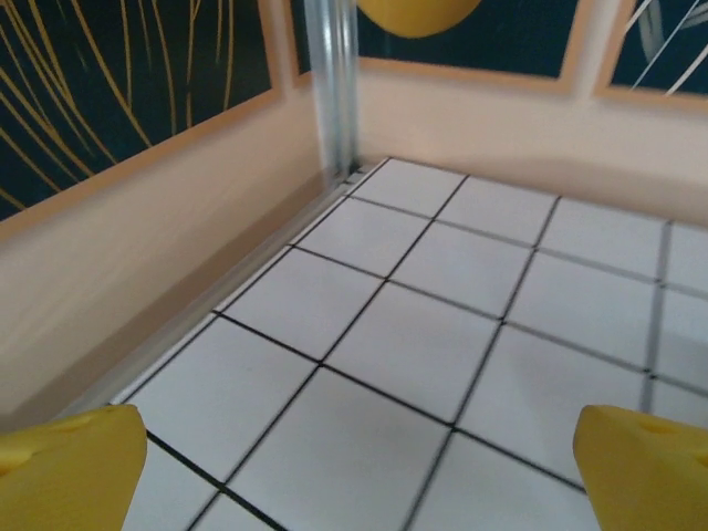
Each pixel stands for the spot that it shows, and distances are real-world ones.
Distance (the spot at (329, 243), the spot at (397, 232)): 6.7 centimeters
Distance (the spot at (533, 20), the spot at (330, 479)): 40.8 centimeters
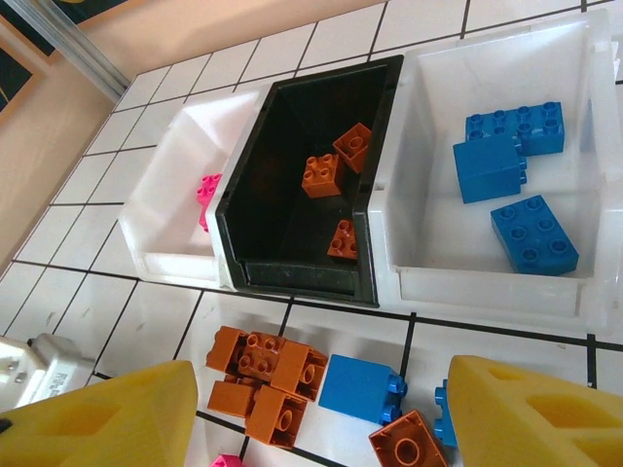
Distance (the spot at (574, 72), the spot at (198, 375)): 35.3 centimeters
Distance (the spot at (273, 129), the spot at (83, 408)): 28.7 centimeters
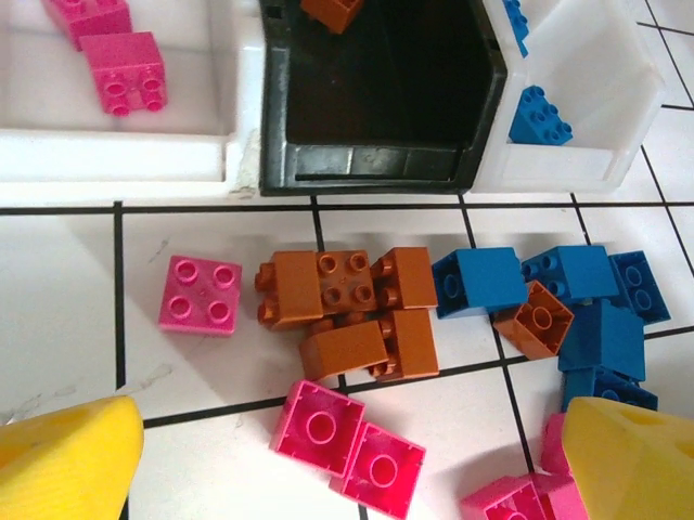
Distance (the spot at (670, 263), the spot at (405, 232)): 22.6 centimeters
Distance (the spot at (345, 121), the spot at (102, 159)): 14.1 centimeters
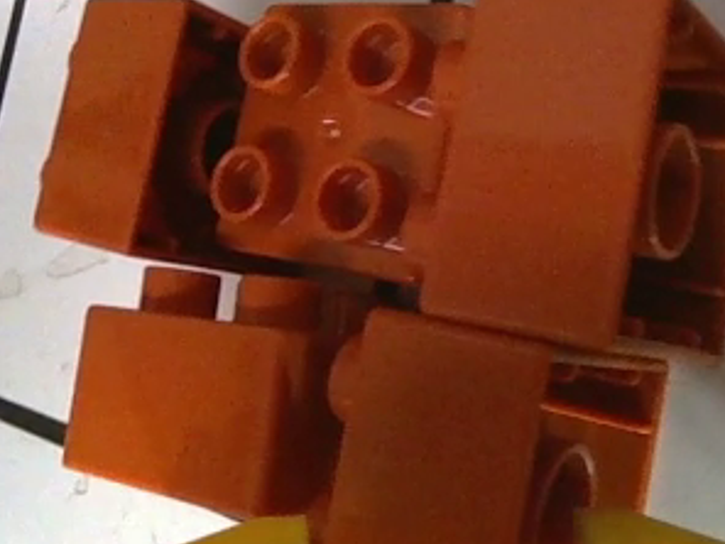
Distance (the spot at (251, 339), the spot at (650, 479)): 4.6 centimeters
Distance (the spot at (221, 503), the spot at (211, 415)): 0.9 centimeters
